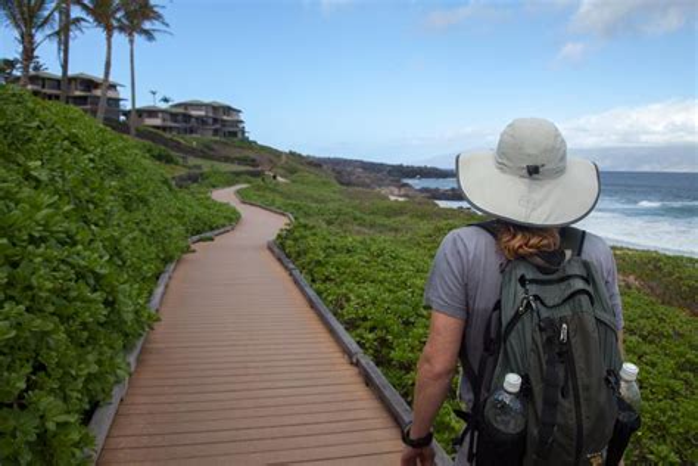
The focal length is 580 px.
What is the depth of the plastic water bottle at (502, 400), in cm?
172.7
